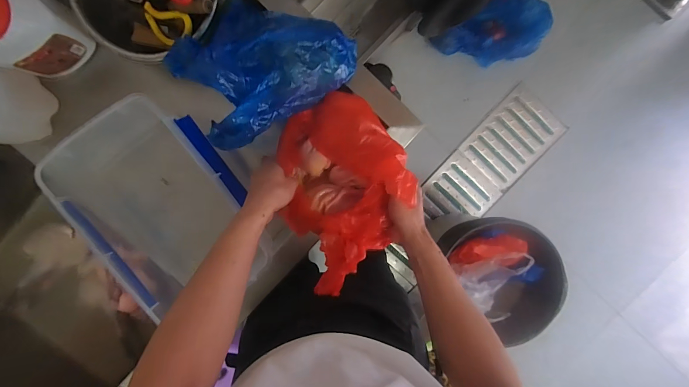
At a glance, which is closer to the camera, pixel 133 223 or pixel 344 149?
pixel 344 149

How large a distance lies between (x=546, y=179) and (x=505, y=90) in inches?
19.41

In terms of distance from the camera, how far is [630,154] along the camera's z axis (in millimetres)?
1501

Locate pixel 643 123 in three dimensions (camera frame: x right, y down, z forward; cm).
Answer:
(132.8, -31.0, 147.6)

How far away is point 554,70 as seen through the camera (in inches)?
63.11

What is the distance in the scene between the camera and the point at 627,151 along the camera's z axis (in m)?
1.505

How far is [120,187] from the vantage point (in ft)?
2.113

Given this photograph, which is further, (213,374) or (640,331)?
(640,331)

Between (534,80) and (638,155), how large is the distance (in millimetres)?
563

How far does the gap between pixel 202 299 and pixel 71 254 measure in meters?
0.737

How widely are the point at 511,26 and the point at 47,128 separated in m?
1.518

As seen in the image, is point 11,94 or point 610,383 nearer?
point 11,94

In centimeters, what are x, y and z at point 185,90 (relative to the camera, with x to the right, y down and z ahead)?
(-30.5, -19.8, 63.7)

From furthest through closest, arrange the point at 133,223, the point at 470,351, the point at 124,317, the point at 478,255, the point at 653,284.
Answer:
the point at 653,284, the point at 478,255, the point at 124,317, the point at 133,223, the point at 470,351

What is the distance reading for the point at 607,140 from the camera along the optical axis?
5.047ft

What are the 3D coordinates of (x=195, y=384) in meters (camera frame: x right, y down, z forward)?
(-0.154, 0.197, 0.344)

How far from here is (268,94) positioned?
470mm

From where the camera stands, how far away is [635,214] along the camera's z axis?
149.7 cm

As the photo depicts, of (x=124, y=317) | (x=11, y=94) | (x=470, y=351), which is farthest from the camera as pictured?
(x=124, y=317)

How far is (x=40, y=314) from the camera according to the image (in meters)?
0.891

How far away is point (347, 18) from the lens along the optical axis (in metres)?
1.109

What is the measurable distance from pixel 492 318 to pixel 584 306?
0.734 metres

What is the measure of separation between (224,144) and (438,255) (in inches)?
15.50
